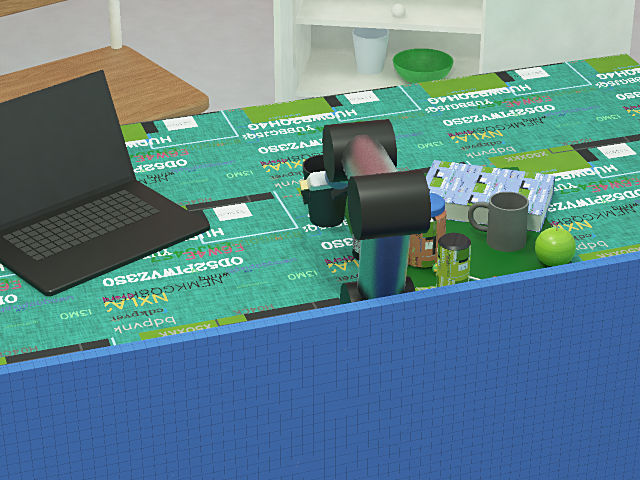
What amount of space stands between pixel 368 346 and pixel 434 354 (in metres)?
0.106

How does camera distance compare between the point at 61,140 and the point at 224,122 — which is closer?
the point at 61,140

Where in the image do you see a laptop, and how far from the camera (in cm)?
(76, 190), 292.9 cm

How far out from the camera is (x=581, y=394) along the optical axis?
7.864ft

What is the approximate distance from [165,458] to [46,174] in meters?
0.853

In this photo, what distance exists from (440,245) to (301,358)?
0.448 metres

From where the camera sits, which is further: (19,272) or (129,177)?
(129,177)

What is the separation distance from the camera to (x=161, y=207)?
291.1cm

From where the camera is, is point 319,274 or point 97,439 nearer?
point 97,439

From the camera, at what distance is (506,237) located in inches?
109.51

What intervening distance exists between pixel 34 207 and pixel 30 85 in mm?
947

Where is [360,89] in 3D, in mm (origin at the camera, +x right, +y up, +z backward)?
(99, 367, -3899)

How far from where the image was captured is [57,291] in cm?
267.2

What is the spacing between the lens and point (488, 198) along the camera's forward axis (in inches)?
113.77

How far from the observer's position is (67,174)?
9.574 ft

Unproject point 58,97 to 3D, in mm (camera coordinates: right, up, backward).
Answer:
(-475, 259, -2907)

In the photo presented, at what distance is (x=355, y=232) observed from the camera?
2.242 metres

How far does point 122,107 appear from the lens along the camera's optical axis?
3.655 metres
